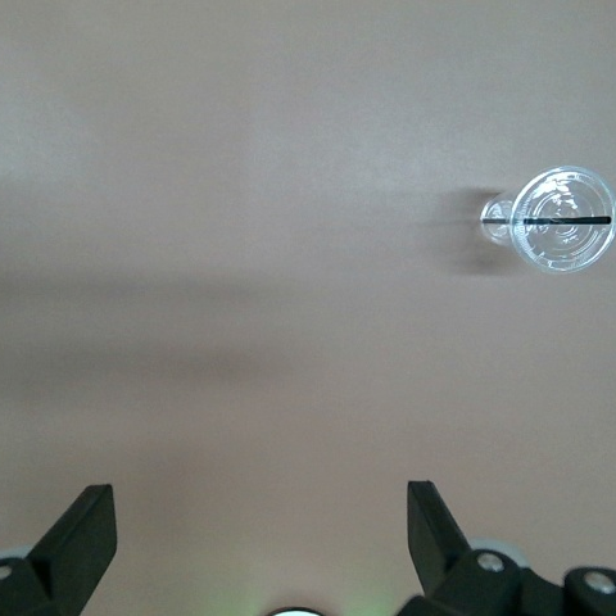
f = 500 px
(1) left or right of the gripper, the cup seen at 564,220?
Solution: Right
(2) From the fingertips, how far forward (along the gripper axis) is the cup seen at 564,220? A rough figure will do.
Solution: 12 inches
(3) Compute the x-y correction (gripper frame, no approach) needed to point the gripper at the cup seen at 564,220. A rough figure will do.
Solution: Right 10 inches, then up 4 inches
